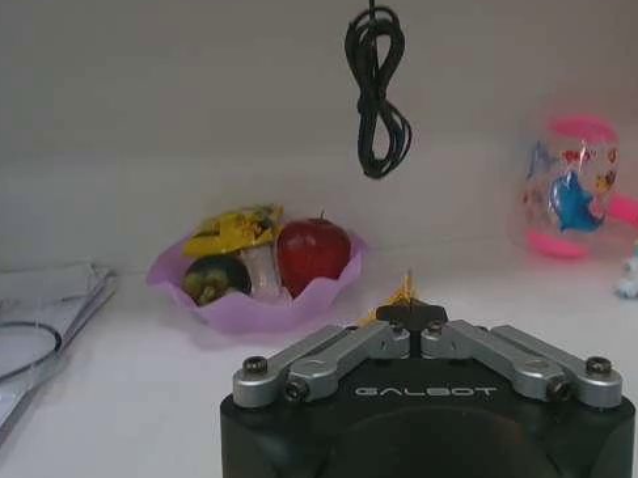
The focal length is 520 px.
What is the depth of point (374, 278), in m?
0.590
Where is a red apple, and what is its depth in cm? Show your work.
Position in the image: (315, 248)
Edges: (279, 266), (346, 235)
Apparent size = sqrt((346 - 279)**2 + (266 - 235)**2) = 74 px
Real size ~ 7.4 cm
Depth = focal length * real size / apparent size = 520 * 7.4 / 74 = 52.0 cm
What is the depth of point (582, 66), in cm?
66.5
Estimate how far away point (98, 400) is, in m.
0.393
